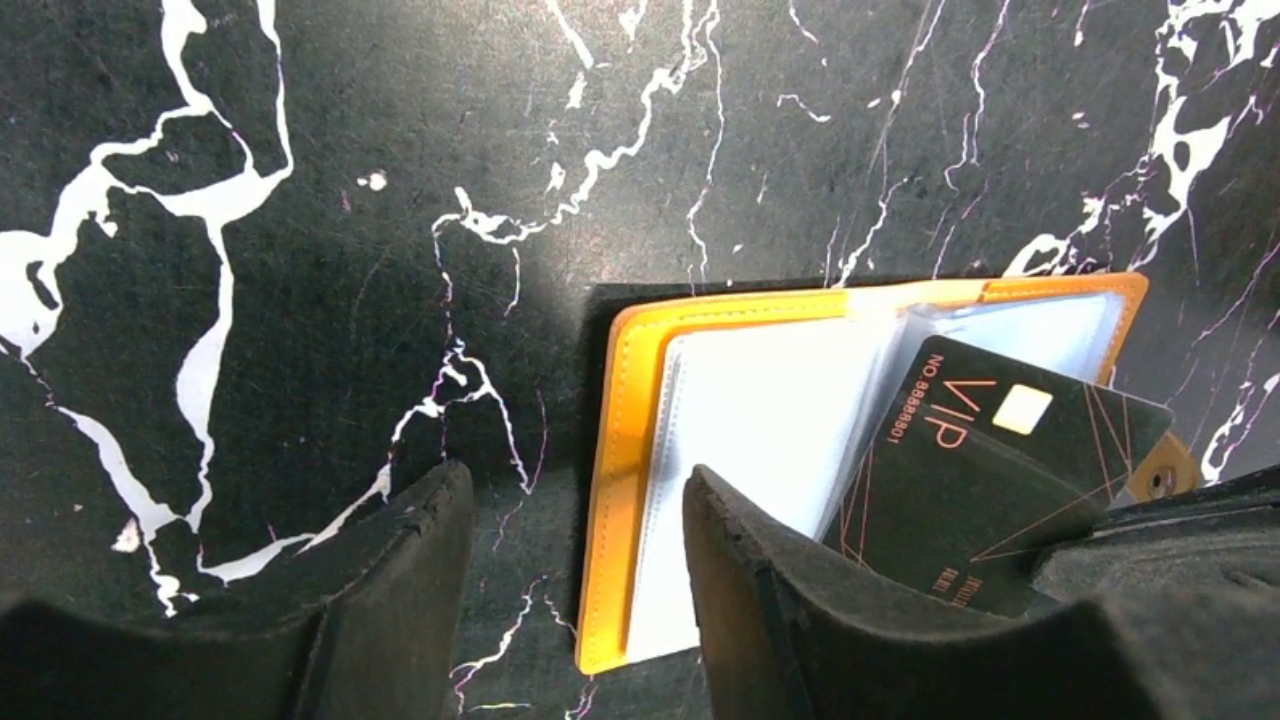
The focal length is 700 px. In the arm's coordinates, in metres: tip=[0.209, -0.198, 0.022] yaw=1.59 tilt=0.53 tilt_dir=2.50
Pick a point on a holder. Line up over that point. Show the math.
Holder: at (752, 403)
Where the gripper would land: (561, 456)
Error right in the image ≈ 0.044 m
Error up in the image ≈ 0.009 m
Image right, in the arm's axes = (cos(yaw), sin(yaw)) = (cos(1.59), sin(1.59)) = (-0.019, 1.000)
Image up, in the arm's axes = (-sin(yaw), cos(yaw)) = (-1.000, -0.019)
Move = error right · image right + error up · image up = 0.044 · (-0.019, 1.000) + 0.009 · (-1.000, -0.019) = (-0.010, 0.044) m
New position = tip + move = (0.209, -0.198) + (-0.010, 0.044) = (0.199, -0.154) m
Distance to move = √((-0.010)² + 0.044²) = 0.045 m
Already lined up (within 0.02 m)? 0.045 ≥ 0.02, so no
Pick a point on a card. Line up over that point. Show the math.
Card: at (986, 469)
Where the gripper would land: (561, 456)
Error right in the image ≈ 0.097 m
Error up in the image ≈ -0.006 m
Image right, in the arm's axes = (cos(yaw), sin(yaw)) = (cos(1.59), sin(1.59)) = (-0.019, 1.000)
Image up, in the arm's axes = (-sin(yaw), cos(yaw)) = (-1.000, -0.019)
Move = error right · image right + error up · image up = 0.097 · (-0.019, 1.000) + (-0.006) · (-1.000, -0.019) = (0.004, 0.097) m
New position = tip + move = (0.209, -0.198) + (0.004, 0.097) = (0.213, -0.101) m
Distance to move = √(0.004² + 0.097²) = 0.097 m
Already lined up (within 0.02 m)? 0.097 ≥ 0.02, so no
